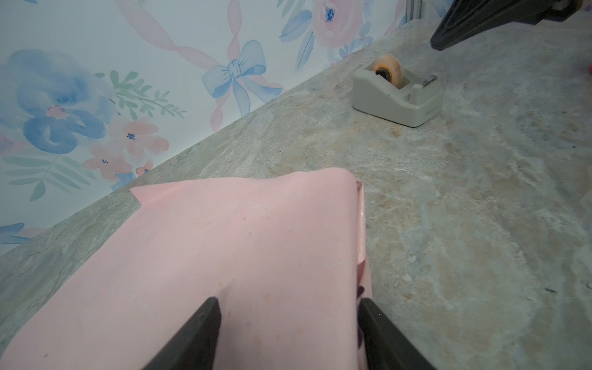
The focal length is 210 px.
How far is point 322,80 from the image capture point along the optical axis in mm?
454

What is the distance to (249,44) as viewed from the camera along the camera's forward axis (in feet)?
1.422

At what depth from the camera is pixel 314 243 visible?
106 mm

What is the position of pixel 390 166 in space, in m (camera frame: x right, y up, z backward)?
(0.112, 0.025, -0.236)

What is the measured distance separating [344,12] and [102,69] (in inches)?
20.15

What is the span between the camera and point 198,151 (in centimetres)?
40.8

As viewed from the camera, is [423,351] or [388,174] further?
[388,174]

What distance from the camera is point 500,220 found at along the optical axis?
164mm

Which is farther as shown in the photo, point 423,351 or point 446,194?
point 446,194

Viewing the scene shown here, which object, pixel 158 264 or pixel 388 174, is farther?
pixel 388 174

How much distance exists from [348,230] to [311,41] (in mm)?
515

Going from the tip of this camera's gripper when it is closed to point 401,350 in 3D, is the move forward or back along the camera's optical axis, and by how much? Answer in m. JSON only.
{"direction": "back", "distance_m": 0.031}

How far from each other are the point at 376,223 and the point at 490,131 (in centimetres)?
16.7

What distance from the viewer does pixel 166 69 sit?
388mm

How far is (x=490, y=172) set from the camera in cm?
19.4

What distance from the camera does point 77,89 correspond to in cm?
34.4

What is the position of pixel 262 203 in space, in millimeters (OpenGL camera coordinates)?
(-20, -9, -140)

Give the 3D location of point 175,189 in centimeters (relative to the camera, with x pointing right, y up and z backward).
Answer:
(-10.2, 0.0, -18.3)

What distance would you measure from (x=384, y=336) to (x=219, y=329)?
0.069 m

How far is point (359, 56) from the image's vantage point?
1.579ft

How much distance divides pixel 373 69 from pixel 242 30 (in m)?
0.284

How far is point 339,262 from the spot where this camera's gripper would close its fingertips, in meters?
0.030

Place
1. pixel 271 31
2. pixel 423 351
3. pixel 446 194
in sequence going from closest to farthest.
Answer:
pixel 423 351
pixel 446 194
pixel 271 31

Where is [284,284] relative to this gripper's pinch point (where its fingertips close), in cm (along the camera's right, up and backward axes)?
(-0.3, 0.9, -0.3)

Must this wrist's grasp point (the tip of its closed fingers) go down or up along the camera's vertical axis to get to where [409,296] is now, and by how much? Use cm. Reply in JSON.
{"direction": "down", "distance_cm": 2.1}

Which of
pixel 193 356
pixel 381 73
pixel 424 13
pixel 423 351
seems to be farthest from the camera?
pixel 424 13
